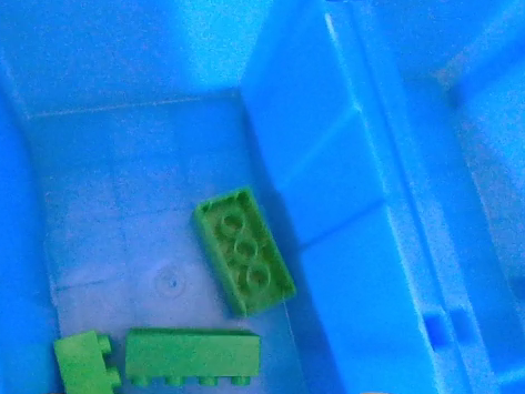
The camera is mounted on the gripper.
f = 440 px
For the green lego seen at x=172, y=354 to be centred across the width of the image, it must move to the right.
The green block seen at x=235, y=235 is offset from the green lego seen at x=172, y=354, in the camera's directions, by 31 millimetres right, 55 millimetres up and 35 millimetres forward.
